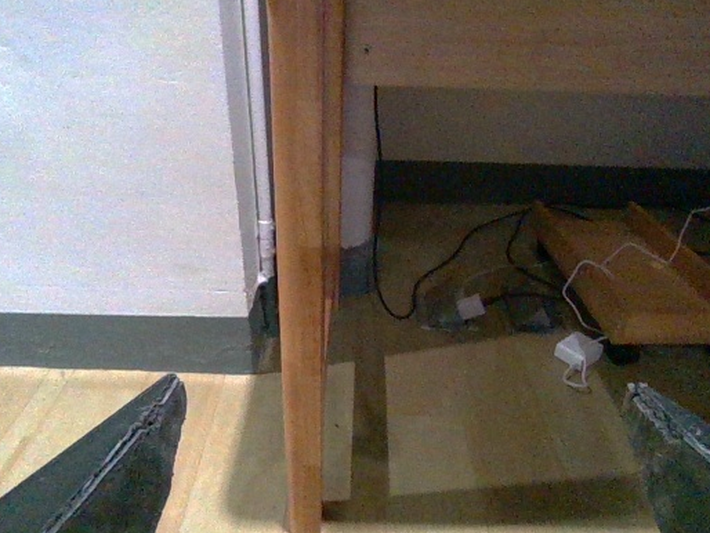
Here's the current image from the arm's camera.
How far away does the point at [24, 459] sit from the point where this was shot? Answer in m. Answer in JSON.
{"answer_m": 0.728}
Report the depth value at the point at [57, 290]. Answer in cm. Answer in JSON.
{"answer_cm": 78.0}
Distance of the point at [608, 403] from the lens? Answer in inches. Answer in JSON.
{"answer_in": 33.9}
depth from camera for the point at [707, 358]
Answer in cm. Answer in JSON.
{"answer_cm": 99.7}
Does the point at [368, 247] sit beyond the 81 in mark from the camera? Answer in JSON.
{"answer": false}
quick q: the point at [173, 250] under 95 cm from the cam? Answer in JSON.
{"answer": true}
